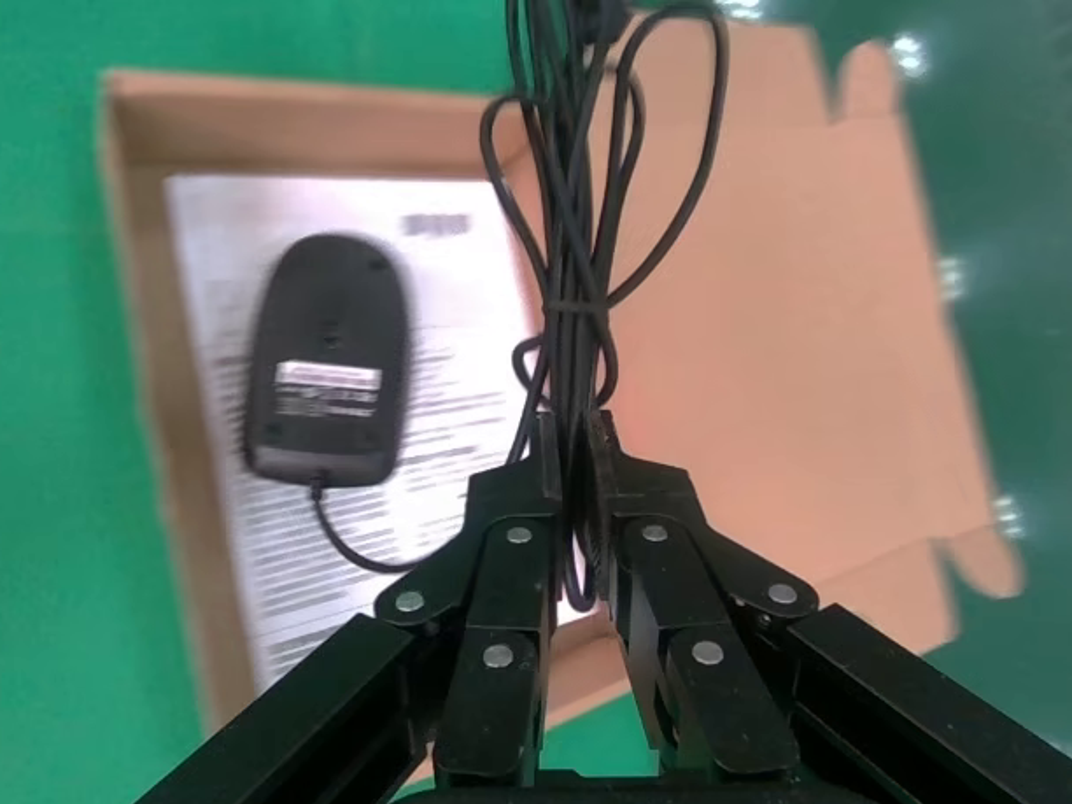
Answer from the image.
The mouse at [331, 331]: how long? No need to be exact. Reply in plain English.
About 4 in.
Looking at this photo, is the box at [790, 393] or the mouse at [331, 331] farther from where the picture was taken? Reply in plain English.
The box, I'd say.
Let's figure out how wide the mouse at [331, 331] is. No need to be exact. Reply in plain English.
Approximately 2 in.
